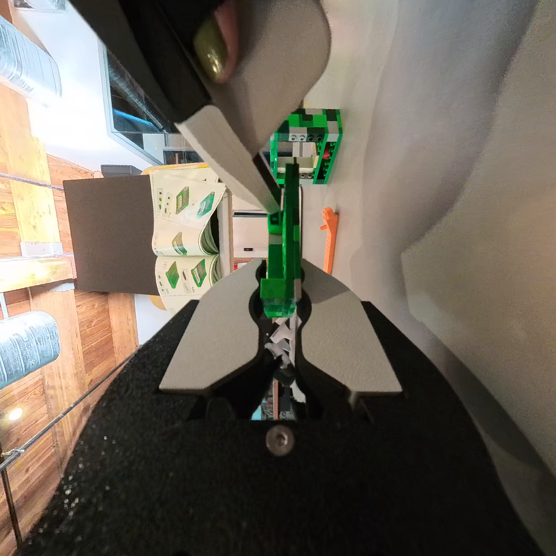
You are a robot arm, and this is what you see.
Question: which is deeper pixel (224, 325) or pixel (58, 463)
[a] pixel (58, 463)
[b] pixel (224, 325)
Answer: a

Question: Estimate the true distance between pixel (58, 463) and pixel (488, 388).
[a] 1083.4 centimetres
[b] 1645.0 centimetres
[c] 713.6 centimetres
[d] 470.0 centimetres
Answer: d

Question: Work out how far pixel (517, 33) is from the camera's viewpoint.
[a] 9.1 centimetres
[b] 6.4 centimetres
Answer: b

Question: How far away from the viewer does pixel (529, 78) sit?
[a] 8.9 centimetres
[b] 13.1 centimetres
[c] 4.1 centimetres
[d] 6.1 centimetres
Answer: d

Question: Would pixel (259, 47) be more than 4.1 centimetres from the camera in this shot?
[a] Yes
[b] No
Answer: a

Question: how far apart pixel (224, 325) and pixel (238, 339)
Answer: 0.9 centimetres

